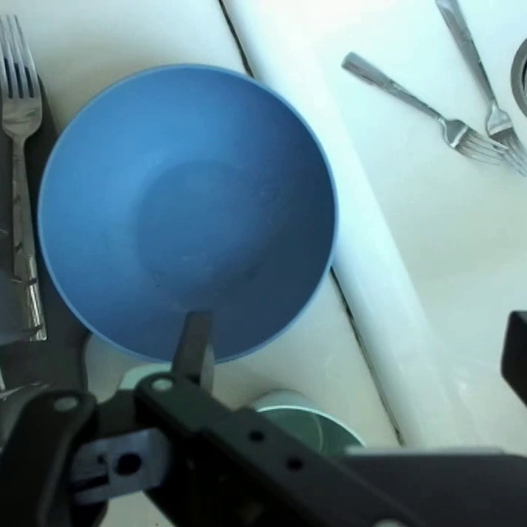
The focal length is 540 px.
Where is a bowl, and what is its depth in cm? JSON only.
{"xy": [187, 213], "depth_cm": 36.9}
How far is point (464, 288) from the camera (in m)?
0.530
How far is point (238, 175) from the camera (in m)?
0.364
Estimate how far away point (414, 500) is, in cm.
8.5
